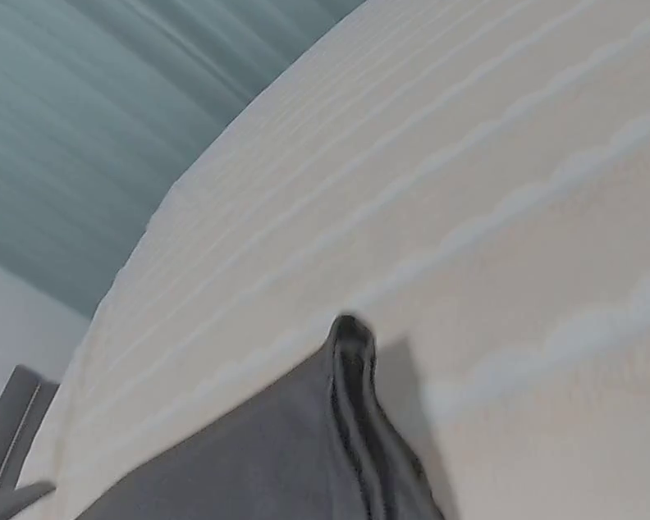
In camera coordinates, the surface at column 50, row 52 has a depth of 144 cm.
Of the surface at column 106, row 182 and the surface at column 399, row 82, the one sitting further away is the surface at column 106, row 182.
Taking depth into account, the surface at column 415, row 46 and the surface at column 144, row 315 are 46 cm apart.
